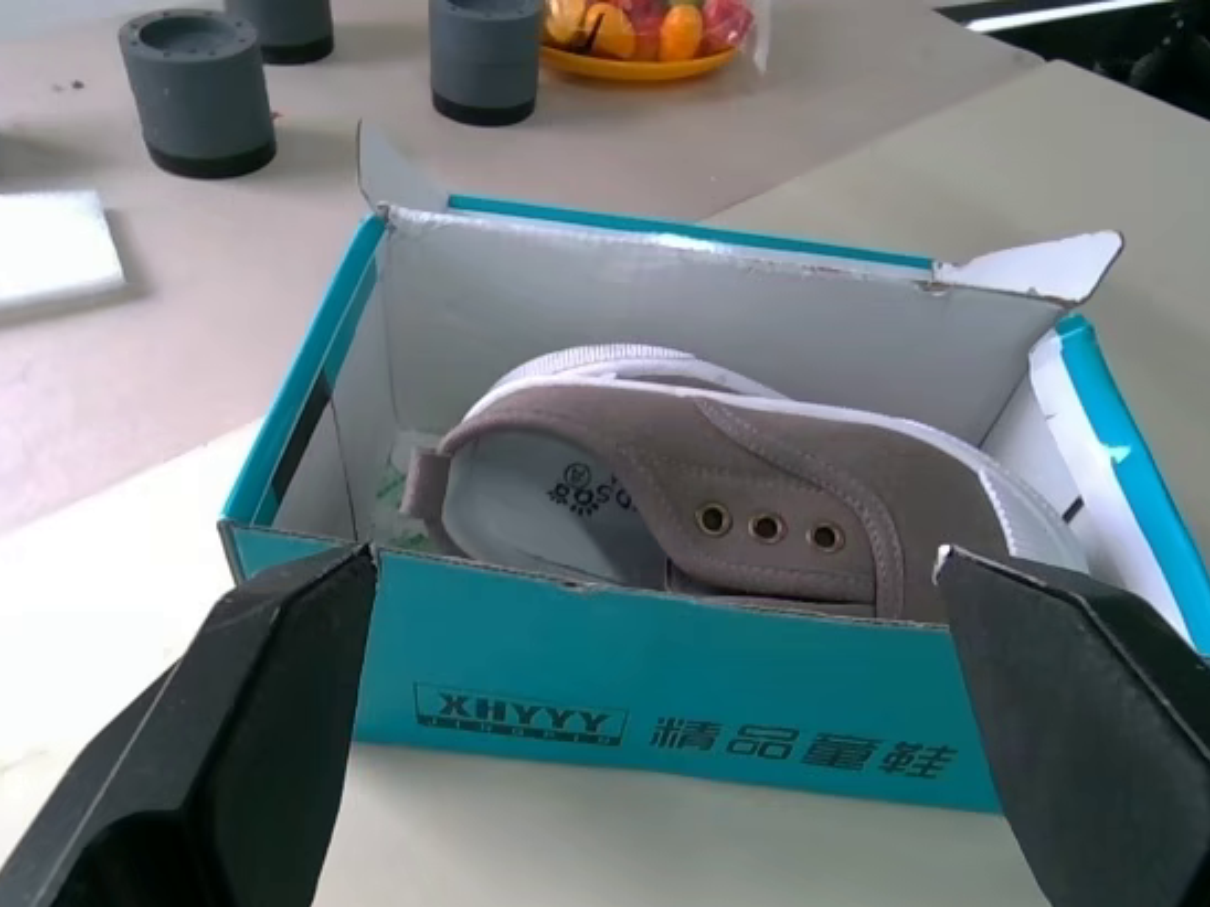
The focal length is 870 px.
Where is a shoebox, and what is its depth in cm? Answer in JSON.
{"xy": [451, 287], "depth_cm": 24.3}
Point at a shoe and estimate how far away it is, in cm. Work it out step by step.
Pixel: (619, 464)
Opposite edges: (442, 441), (1061, 521)
Size in the image = √((1061 - 442)² + (521 - 441)²) = 624 px
Actual size ≈ 14.1 cm
Distance from the camera = focal length × actual size / size in the image = 870 × 14.1 / 624 = 19.7 cm
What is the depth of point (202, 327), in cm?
31.0
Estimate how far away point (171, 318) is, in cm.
31.2
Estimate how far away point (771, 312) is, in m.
0.244
